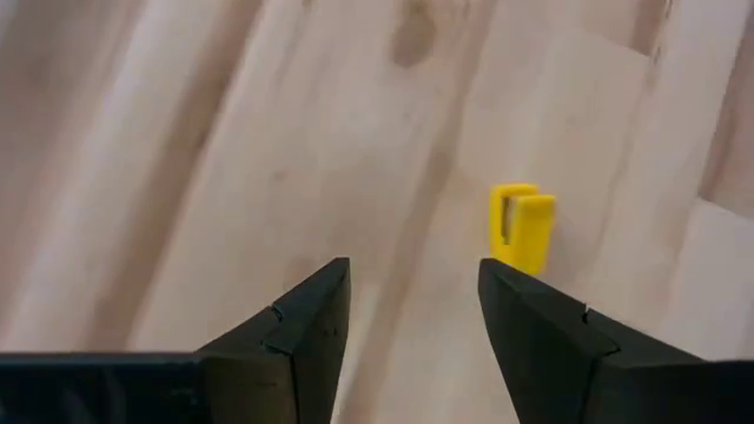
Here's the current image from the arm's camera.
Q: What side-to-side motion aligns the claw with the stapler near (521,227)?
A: 4.5 cm right to line up with the stapler near (521,227).
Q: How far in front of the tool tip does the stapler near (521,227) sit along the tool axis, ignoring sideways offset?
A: The stapler near (521,227) is 4.2 cm ahead.
